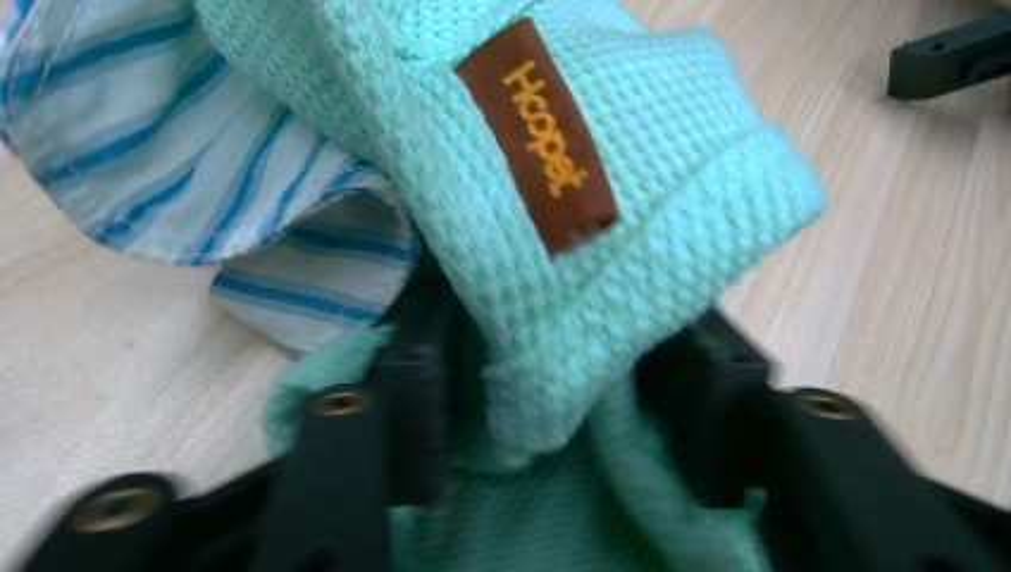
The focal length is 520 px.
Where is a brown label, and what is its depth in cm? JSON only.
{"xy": [511, 77], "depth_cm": 7.2}
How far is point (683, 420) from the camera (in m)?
0.08
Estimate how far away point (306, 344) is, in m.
0.09
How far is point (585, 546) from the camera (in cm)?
8.8
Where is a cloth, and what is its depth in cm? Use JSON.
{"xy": [351, 58], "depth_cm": 6.9}
